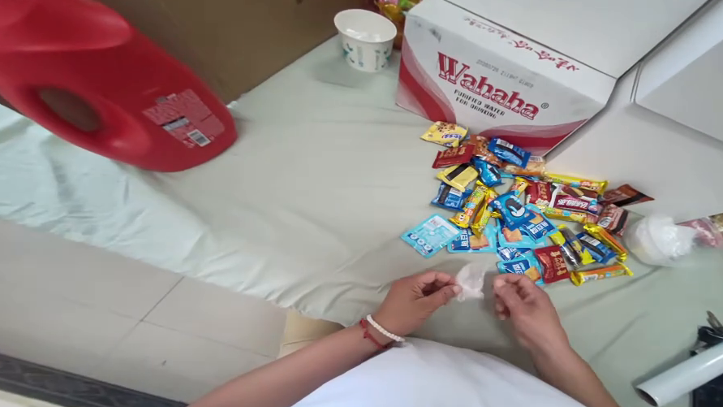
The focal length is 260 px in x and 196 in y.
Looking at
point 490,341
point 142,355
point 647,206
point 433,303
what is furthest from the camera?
point 142,355

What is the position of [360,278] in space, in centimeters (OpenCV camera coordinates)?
(0.0, 15.5, 39.5)

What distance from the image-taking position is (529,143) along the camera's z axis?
462mm

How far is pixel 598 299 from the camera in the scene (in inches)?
12.96

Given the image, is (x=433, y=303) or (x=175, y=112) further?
(x=175, y=112)

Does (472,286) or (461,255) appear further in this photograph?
(461,255)

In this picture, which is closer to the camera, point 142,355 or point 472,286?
point 472,286

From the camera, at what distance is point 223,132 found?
501 mm

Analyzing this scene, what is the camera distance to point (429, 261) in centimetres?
38.7

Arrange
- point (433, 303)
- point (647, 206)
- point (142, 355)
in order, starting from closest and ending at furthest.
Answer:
point (433, 303) → point (647, 206) → point (142, 355)

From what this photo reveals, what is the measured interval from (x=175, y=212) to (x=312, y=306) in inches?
10.53

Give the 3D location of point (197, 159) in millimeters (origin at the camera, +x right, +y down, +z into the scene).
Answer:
(-234, -80, 497)

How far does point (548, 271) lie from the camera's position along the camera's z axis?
1.191 feet

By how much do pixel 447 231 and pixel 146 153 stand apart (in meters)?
0.439

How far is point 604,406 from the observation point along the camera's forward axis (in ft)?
0.591

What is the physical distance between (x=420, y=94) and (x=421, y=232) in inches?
13.68

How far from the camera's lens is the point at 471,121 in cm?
50.4

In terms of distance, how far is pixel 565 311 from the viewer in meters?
0.331

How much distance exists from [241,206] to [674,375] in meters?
0.784

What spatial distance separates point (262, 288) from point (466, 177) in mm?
409

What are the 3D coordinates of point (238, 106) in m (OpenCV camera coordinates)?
(-0.201, -0.216, 0.581)

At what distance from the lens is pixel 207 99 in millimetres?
456

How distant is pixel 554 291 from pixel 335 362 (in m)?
0.370
